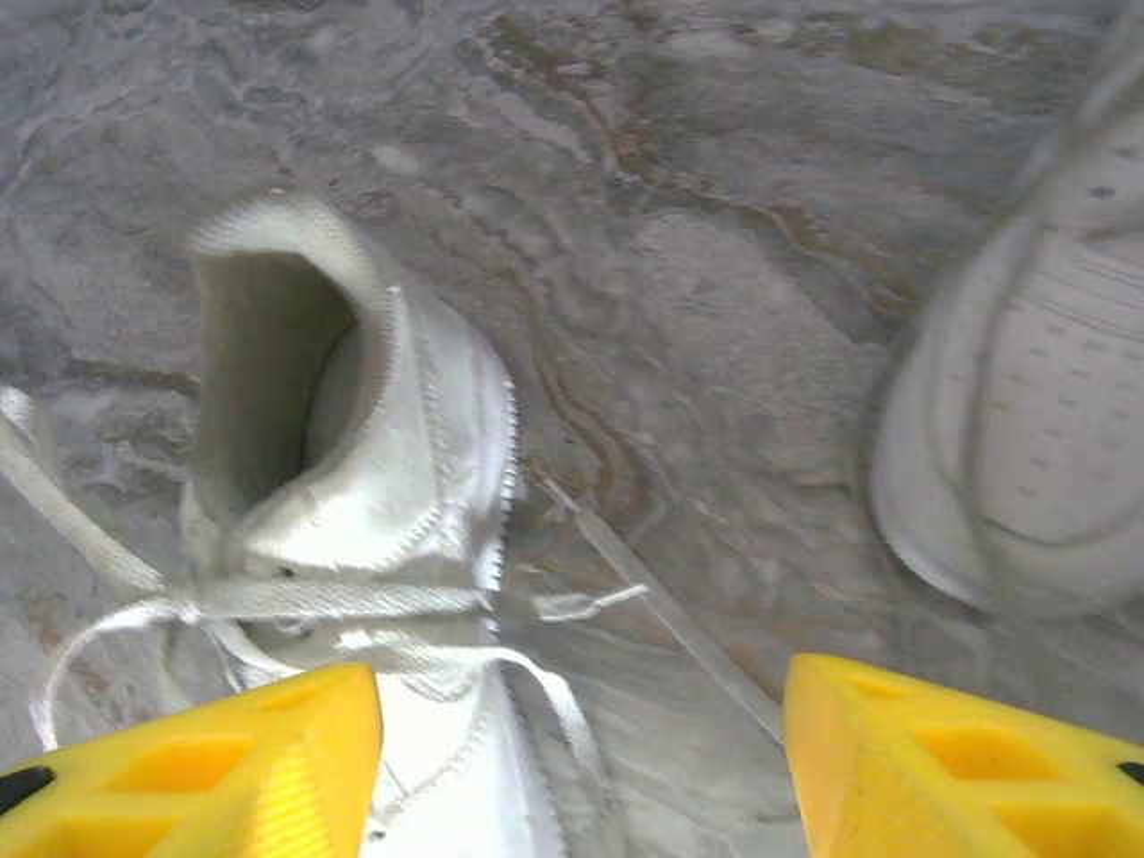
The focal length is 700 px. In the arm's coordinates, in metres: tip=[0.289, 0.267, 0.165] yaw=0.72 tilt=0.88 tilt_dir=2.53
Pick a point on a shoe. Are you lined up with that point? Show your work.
Shoe: pixel (347, 496)
Where the gripper would land, going straight down: (709, 710)
Error right in the picture ≈ -0.070 m
Error up in the picture ≈ 0.048 m
Picture right, in the arm's axes = (cos(yaw), sin(yaw)) = (cos(0.72), sin(0.72)) = (0.752, 0.659)
Picture up, in the arm's axes = (-sin(yaw), cos(yaw)) = (-0.659, 0.752)
Move = error right × picture right + error up × picture up = -0.070 × (0.752, 0.659) + 0.048 × (-0.659, 0.752) = (-0.084, -0.010) m
New position = tip + move = (0.289, 0.267) + (-0.084, -0.010) = (0.205, 0.257) m
Distance to move = √((-0.084)² + (-0.010)²) = 0.085 m
Lined up (within 0.02 m)? 0.085 ≥ 0.02, so no
